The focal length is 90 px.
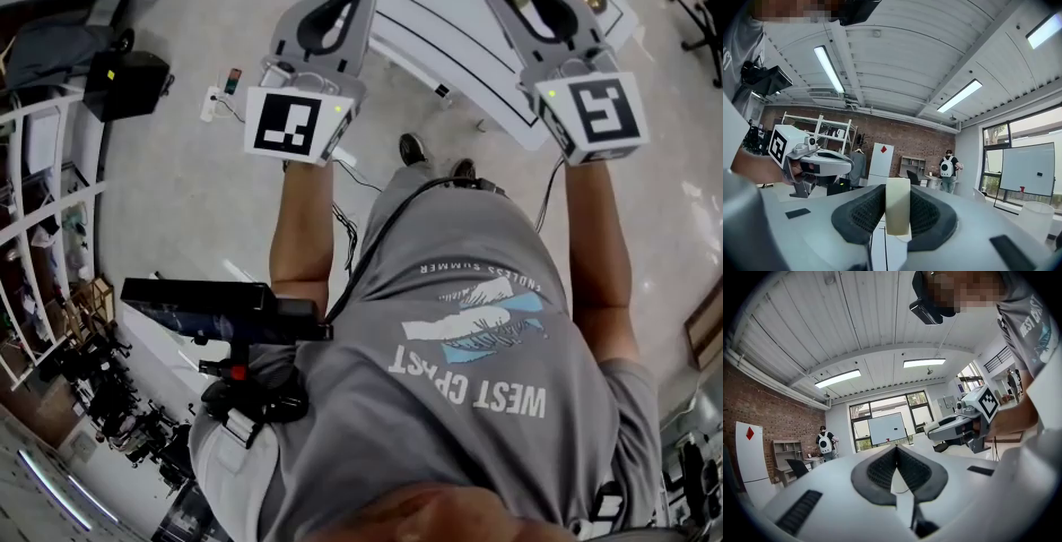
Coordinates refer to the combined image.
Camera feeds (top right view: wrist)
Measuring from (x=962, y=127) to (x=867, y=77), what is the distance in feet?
11.81

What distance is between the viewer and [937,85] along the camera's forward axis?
5.706 ft

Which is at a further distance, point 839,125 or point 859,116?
point 859,116

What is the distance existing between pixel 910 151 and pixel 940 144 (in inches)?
49.12

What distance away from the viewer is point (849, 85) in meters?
2.20

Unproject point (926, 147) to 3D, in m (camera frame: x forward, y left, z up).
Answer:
(3.109, -1.244, -0.444)

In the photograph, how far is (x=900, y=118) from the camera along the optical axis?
9.720 ft

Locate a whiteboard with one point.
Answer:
[1027, 168]

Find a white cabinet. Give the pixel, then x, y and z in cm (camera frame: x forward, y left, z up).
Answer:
(882, 161), at (226.3, 27.4, -69.7)

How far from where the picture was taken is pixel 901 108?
3067 mm

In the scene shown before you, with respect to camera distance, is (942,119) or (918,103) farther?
(942,119)

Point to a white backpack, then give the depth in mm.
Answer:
[946, 166], 2063 mm

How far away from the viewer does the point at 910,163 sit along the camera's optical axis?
9.296ft

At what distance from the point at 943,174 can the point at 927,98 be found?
2113mm

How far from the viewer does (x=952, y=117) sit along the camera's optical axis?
7.202 ft

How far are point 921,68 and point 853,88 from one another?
161.6 cm

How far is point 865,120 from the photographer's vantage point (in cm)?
308.2

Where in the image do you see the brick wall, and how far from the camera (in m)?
(900,138), 3.083 m

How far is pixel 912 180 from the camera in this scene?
5.912 feet

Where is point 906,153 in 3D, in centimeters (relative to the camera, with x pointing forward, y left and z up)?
(299.6, -47.9, -60.9)

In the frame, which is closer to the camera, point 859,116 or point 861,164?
point 861,164
